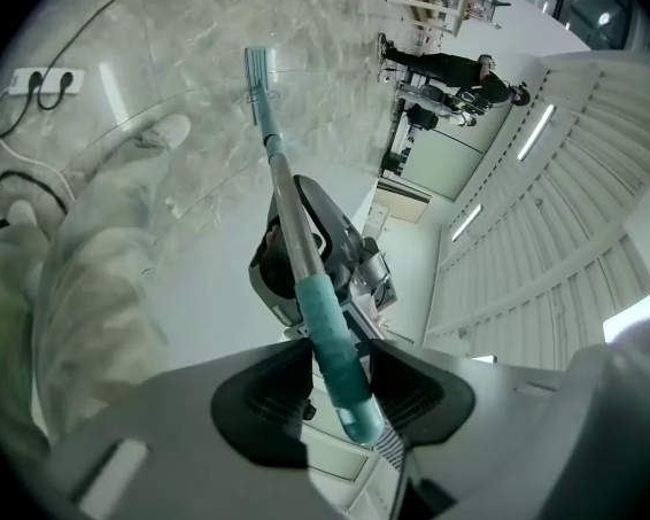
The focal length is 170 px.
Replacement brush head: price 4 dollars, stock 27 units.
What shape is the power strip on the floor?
A rectangle

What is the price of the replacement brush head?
4 dollars

Need depth of point <337, 388> from the camera. (in centimeters)
8.3

By how much does the camera's distance to point <204, 308> exceed its distance to point <339, 364>? (in centimeters)
46.6

Find the depth of point <319, 154>. (in centimeters)
132.0

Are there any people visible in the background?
Yes, people can be seen in the background.

Which object, the teal grip at <332, 349> or point <461, 194>, has more distance to the camera?
point <461, 194>

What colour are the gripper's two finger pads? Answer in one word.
Black

